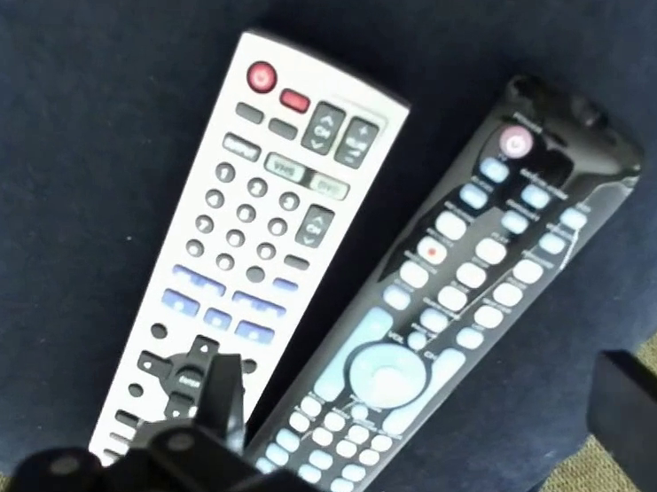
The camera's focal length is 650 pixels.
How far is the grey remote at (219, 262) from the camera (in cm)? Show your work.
Actual size ≈ 5.1 cm
Edge pixels: (164, 240), (310, 300)
Size in the image = √((310 - 164)² + (300 - 240)²) = 158 px
Distance from the camera = focal length × actual size / size in the image = 650 × 5.1 / 158 = 21.0 cm
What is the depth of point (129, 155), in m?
0.199
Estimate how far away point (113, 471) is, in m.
0.115
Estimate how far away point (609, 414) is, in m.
0.151
